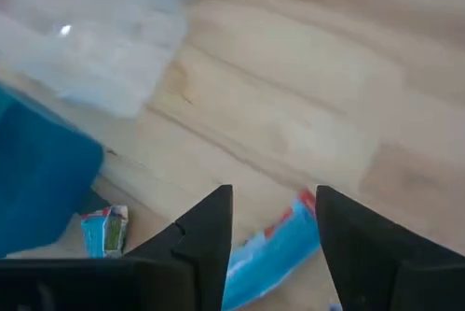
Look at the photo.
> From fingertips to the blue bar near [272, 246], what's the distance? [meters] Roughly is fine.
roughly 0.12 m
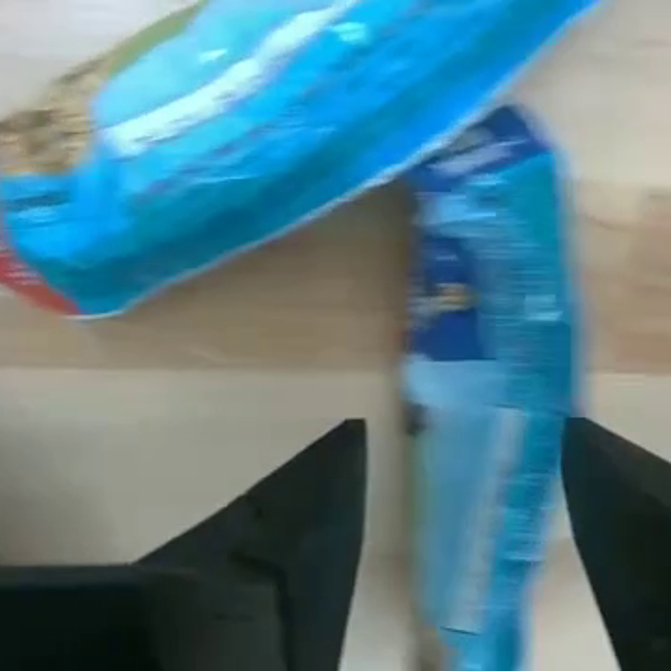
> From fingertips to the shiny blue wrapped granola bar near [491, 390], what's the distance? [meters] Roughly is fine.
roughly 0.01 m
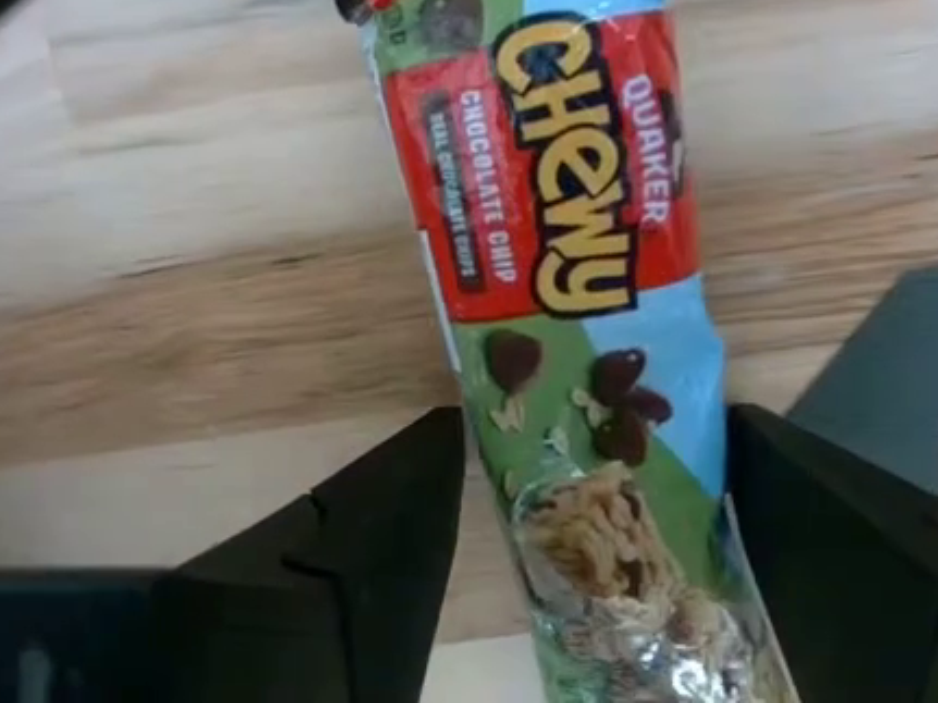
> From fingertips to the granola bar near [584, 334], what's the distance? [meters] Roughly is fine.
roughly 0.03 m
